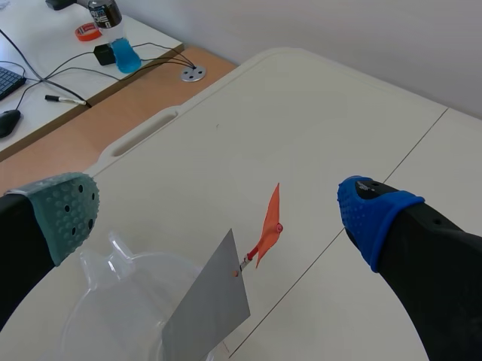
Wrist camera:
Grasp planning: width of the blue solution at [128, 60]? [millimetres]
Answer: Close to 59 millimetres.
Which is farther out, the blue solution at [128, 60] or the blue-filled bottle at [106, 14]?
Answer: The blue solution sits farther back.
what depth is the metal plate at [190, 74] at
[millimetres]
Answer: The metal plate at [190, 74] sits about 840 millimetres away.
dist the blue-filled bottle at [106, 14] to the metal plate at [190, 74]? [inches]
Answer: My estimate is 9.8 inches.
